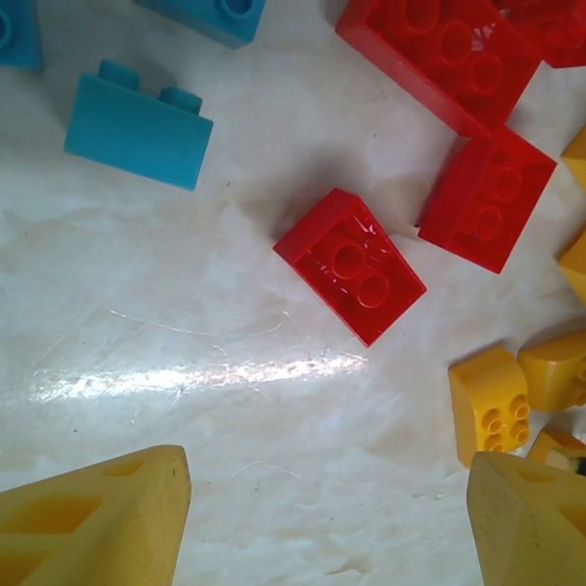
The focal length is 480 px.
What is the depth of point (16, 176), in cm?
13.7
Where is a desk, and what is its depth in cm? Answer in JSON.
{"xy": [164, 366], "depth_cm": 17.6}
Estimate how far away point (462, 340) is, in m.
0.230
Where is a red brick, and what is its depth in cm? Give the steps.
Location: (350, 265)
Endpoints: (308, 214), (402, 314)
Span in pixels = √((402 − 308)² + (314 − 214)²) = 137 px
Physical span ≈ 5.1 cm
Distance = focal length × physical span ÷ span in pixels = 480 × 5.1 ÷ 137 = 17.9 cm
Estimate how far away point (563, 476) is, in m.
0.079
